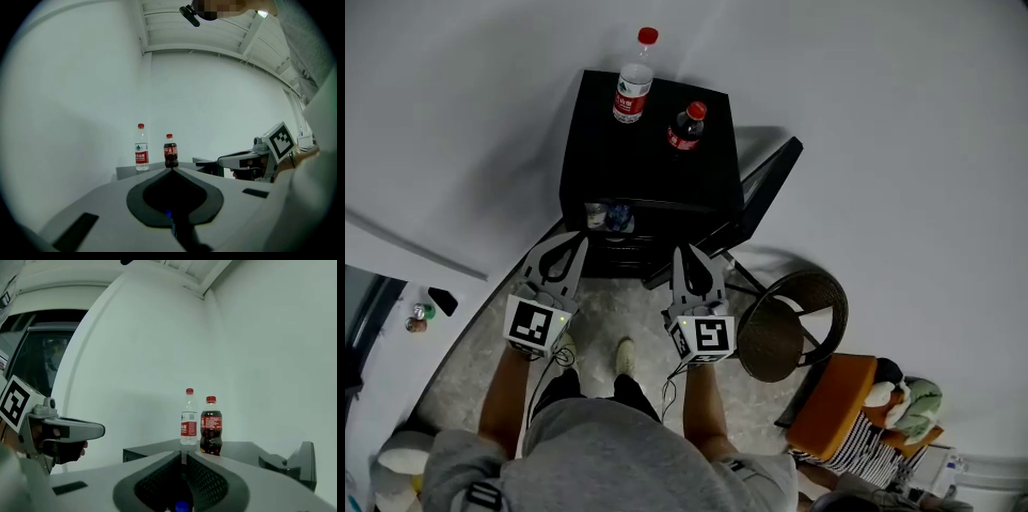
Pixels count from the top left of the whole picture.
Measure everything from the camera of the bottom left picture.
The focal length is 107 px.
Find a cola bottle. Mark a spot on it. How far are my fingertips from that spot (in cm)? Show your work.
Where the fingertips would meet: at (178, 451), depth ≈ 10.7 cm
Cola bottle: at (212, 426), depth ≈ 26.9 cm
Forward = object depth − fingertip depth = 26.9 − 10.7 = 16.2 cm
Right of the fingertips ≈ 7.7 cm
Down from the fingertips ≈ 1.3 cm
Total distance = √(forward² + right² + down²) = √(16.2² + 7.7² + 1.3²) = 18.0 cm
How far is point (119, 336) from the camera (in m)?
0.561
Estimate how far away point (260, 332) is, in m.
0.541
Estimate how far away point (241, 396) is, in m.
0.649
